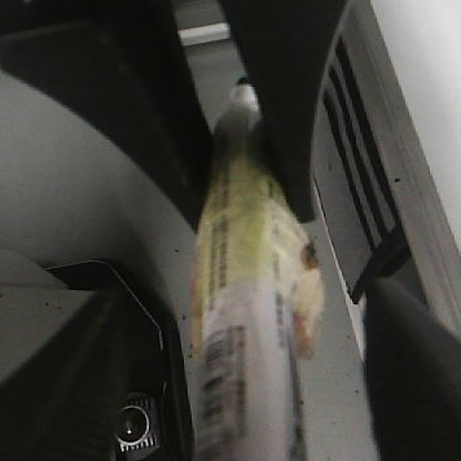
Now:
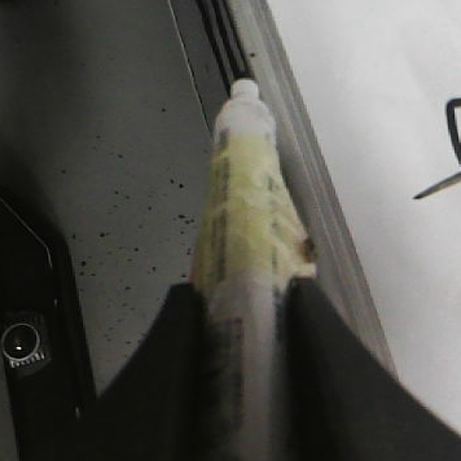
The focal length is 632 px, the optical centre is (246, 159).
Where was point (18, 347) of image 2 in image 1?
[129, 431]
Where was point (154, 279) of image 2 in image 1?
hidden
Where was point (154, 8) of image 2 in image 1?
hidden
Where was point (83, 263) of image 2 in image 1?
[192, 345]
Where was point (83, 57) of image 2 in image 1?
hidden
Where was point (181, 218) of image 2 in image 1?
hidden
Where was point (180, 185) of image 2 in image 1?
hidden
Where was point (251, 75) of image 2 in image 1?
[396, 197]
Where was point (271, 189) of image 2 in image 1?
moved
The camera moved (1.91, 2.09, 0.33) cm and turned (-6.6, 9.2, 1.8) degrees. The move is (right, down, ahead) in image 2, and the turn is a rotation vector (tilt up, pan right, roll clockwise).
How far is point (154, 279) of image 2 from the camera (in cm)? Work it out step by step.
In image 1: hidden, so can't triangulate
Depth by eye ≈ 106.7 cm
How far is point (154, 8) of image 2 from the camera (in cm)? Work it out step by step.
In image 1: hidden, so can't triangulate
Depth by eye ≈ 121.8 cm
